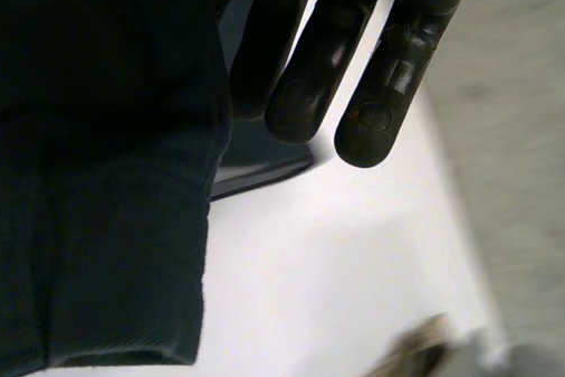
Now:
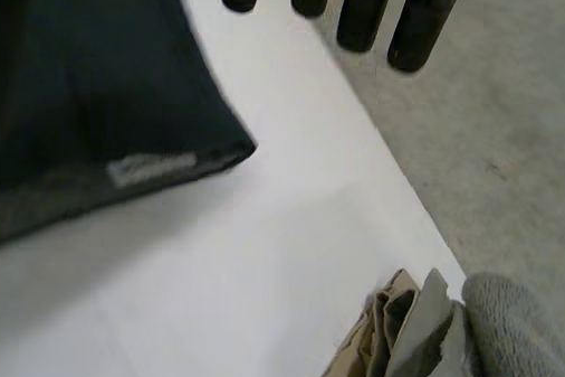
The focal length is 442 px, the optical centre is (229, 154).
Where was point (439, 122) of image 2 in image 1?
[515, 173]
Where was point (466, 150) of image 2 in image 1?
[537, 209]
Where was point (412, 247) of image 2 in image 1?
[454, 294]
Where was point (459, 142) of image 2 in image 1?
[532, 199]
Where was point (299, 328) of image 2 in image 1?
[328, 351]
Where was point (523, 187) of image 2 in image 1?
out of view
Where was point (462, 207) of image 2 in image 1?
[517, 266]
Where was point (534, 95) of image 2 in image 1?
out of view
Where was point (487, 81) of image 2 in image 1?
out of view
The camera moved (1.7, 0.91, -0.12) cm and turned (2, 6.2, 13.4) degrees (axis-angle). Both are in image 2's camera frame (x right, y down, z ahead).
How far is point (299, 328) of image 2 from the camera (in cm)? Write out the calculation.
Match in image 1: (328, 351)
Lens distortion: small
With the camera's turn undone = (328, 351) rotated by (-2, -6.2, -13.4) degrees = (324, 342)
Disparity in x = 324 - 299 = 25 px
Pixels from centre = 324 - 229 = 95 px
Depth = (focal length × move right - pixels from centre × move ahead) / disparity = (442 × 1.7 - 95 × (-0.12)) / 25 = (751.4 - (-11.4)) / 25 = 762.8 / 25 = 30.5 cm
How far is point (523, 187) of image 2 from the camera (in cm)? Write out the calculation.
Match in image 1: out of view, so can't triangulate
Depth by eye ≈ 58.0 cm
